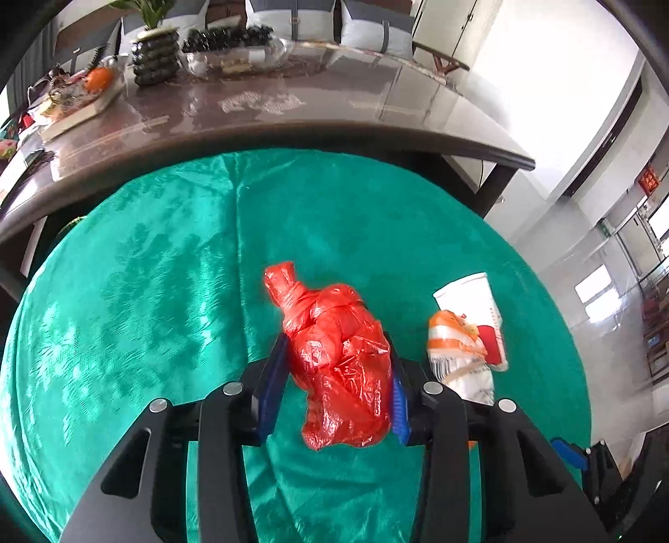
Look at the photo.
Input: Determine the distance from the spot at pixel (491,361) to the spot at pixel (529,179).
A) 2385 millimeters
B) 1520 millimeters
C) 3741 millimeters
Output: A
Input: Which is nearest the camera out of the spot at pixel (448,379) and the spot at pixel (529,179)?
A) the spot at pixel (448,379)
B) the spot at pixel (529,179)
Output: A
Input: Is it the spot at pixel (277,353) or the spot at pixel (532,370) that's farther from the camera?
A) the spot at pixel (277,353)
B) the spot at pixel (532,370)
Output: B
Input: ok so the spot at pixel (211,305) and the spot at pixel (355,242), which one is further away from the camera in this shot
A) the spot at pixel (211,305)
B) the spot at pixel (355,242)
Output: B
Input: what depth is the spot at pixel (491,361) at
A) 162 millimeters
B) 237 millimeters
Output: A
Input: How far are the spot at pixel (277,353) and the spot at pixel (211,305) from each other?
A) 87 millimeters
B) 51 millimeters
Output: A
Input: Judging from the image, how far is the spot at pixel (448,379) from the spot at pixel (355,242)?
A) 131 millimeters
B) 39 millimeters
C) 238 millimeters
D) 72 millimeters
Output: A
